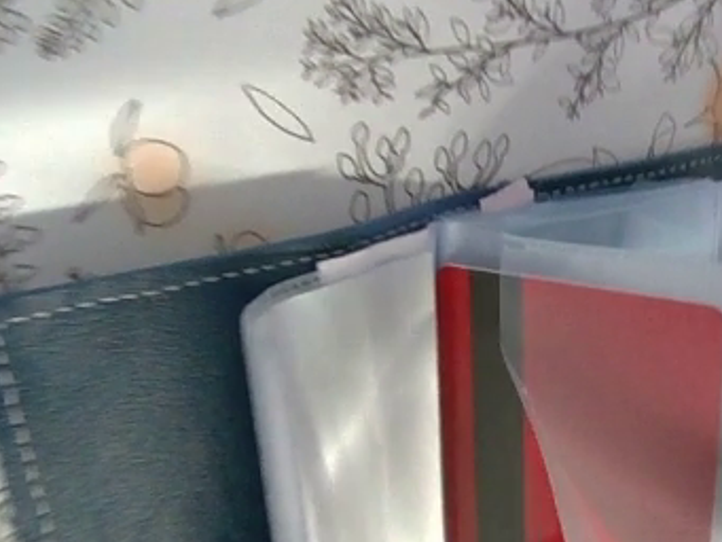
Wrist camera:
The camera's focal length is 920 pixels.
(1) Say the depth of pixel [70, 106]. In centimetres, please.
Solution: 14.0
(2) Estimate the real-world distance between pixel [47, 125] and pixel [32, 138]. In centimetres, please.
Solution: 0.3
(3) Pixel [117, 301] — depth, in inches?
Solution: 5.7
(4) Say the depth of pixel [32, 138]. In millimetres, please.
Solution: 139
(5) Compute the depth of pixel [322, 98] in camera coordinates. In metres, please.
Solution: 0.156
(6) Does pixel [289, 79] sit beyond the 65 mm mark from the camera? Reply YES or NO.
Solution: YES
